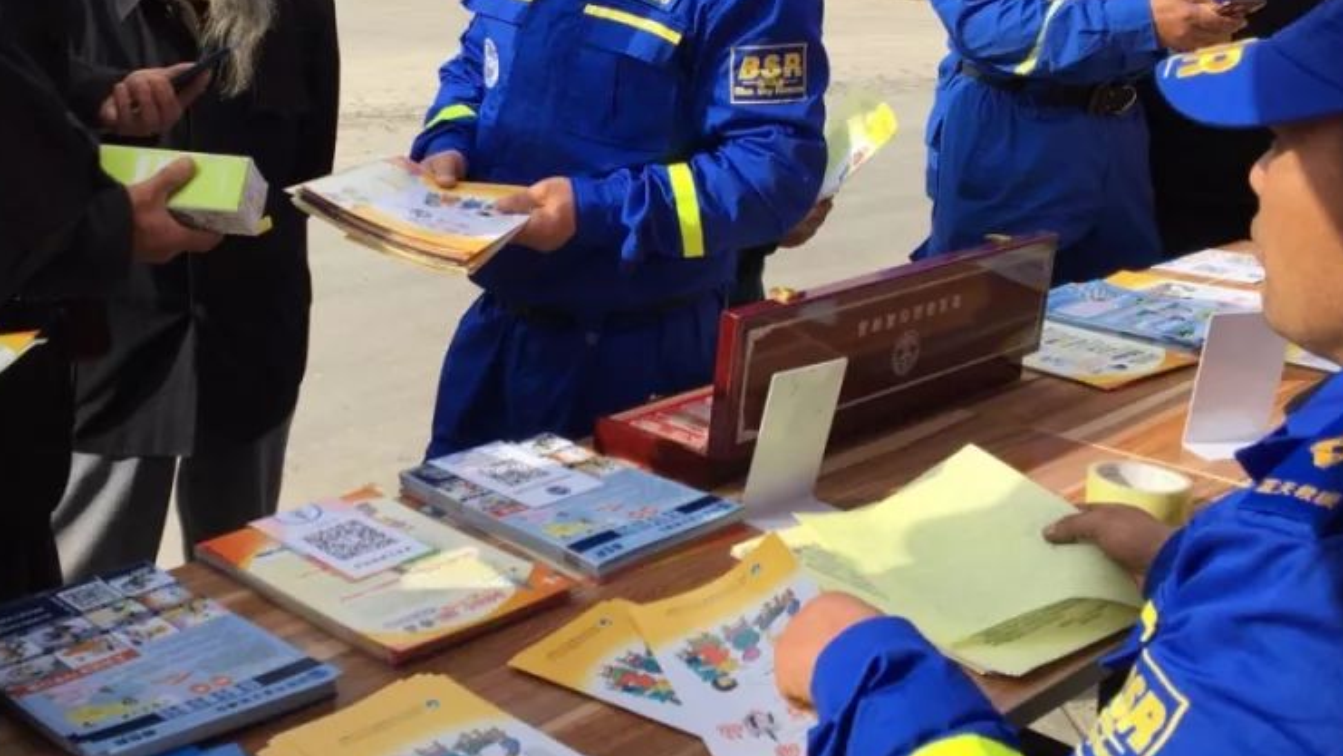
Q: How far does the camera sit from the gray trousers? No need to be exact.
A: approx. 2.7 m
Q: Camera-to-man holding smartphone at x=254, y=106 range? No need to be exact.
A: approx. 2.7 m
